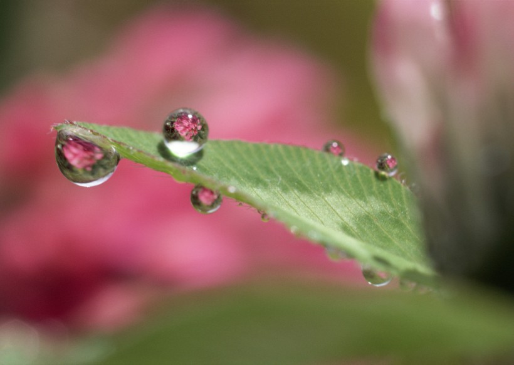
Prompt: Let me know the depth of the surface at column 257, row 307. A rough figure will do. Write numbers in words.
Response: five centimetres

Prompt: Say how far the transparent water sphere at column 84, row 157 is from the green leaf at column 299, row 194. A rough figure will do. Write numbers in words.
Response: one centimetre

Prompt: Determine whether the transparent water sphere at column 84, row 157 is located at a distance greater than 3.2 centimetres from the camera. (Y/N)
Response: Y

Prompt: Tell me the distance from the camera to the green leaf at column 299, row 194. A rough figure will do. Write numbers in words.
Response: five centimetres

